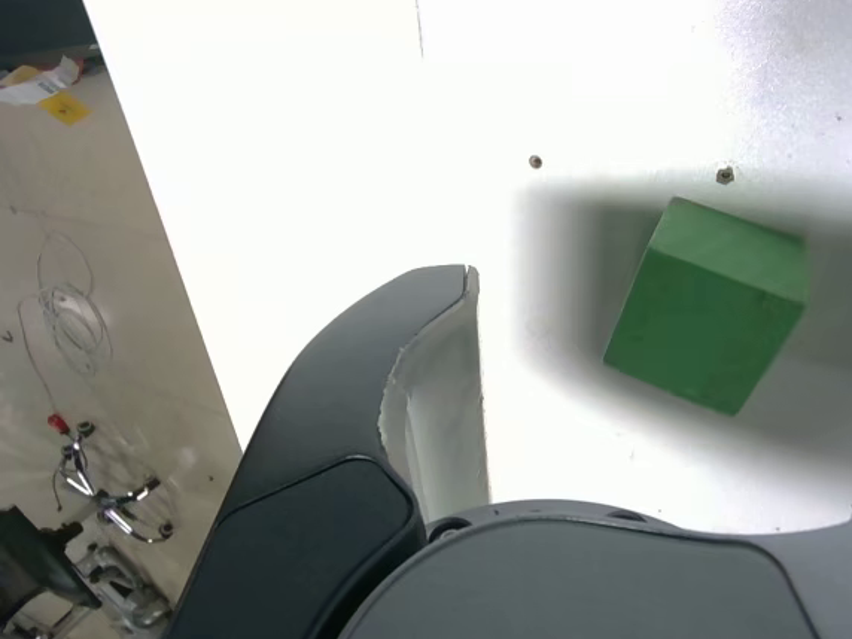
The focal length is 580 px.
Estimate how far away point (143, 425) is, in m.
2.087
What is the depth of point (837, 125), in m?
0.149
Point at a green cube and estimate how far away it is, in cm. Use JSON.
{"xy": [717, 301], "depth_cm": 14.6}
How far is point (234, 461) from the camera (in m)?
1.920
